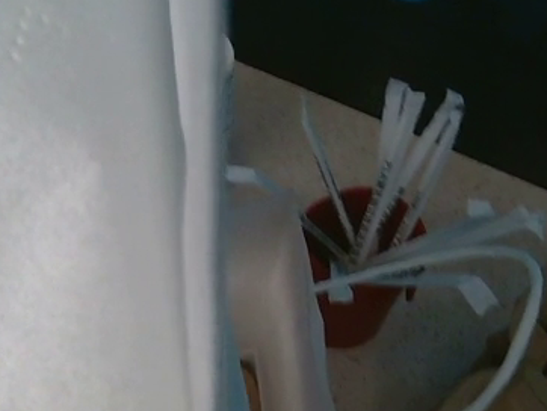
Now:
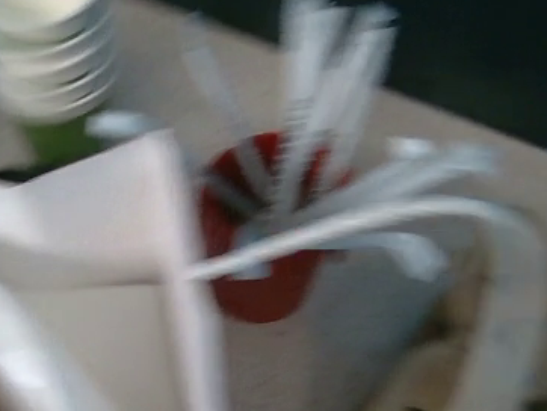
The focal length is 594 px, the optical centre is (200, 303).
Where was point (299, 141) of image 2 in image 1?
[382, 196]
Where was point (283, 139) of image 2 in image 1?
[371, 195]
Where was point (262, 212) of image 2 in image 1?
[349, 252]
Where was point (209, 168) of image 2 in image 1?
[307, 212]
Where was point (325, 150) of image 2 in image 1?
[404, 204]
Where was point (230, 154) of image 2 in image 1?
[326, 202]
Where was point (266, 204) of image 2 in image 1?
[354, 245]
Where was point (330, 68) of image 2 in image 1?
[413, 140]
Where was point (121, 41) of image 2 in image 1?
[231, 101]
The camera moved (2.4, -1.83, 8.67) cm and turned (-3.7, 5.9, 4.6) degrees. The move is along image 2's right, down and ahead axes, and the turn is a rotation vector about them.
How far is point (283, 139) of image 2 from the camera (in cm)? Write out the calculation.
Match in image 1: (371, 195)
Lens distortion: small
With the camera's turn undone = (371, 195) rotated by (3.7, -5.9, -4.6) degrees = (298, 147)
Disparity in x = 298 - 283 = 15 px
Pixels from centre = 298 - 200 = 98 px
Depth = (focal length × move right - pixels from centre × move ahead) / disparity = (594 × 2.4 - 98 × 8.67) / 15 = (1425.6 - 849.66) / 15 = 575.94 / 15 = 38.4 cm
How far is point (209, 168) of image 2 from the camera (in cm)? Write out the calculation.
Match in image 1: (307, 212)
Lens distortion: small
With the camera's turn undone = (307, 212) rotated by (3.7, -5.9, -4.6) degrees = (237, 168)
Disparity in x = 237 - 209 = 28 px
Pixels from centre = 237 - 200 = 37 px
Depth = (focal length × move right - pixels from centre × move ahead) / disparity = (594 × 2.4 - 37 × 8.67) / 28 = (1425.6 - 320.79) / 28 = 1104.81 / 28 = 39.5 cm
